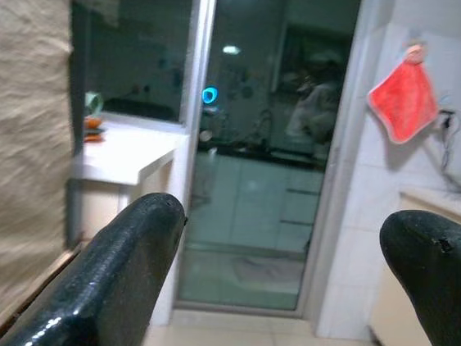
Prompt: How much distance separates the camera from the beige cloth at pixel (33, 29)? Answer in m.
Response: 0.366 m

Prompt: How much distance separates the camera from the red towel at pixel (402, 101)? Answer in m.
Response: 1.137 m

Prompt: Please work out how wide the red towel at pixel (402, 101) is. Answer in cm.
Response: 20.5 cm

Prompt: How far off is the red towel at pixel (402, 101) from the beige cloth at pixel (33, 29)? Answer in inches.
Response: 42.9 in

